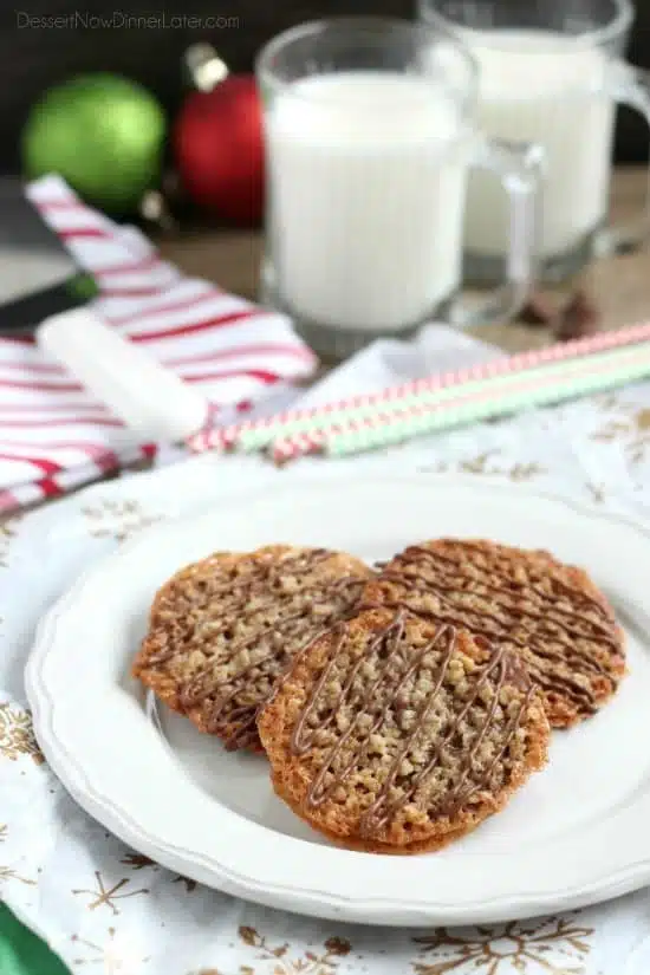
Q1. What's the camera depth reading for the glass mug handle at (520, 229)? Answer in centimetres. Roughly is fine.
A1. 94 centimetres

Q2. The green ornament at (98, 140) from the glass mug of milk at (377, 181), distance? Answer in centimetres. Roughly is fine.
A2. 16 centimetres

Q3. How far off is the red ornament at (222, 149) from whoever took this picture? Answer in centimetres. Roughly is fine.
A3. 103 centimetres

Q4. depth from camera for the glass mug of milk at (377, 181)
Answer in centimetres. Roughly is fine.
A4. 91 centimetres

Q5. How far does the spot at (333, 778) lie from the point of view of this shot? Answer in centimetres. Roughly is fine.
A5. 70 centimetres

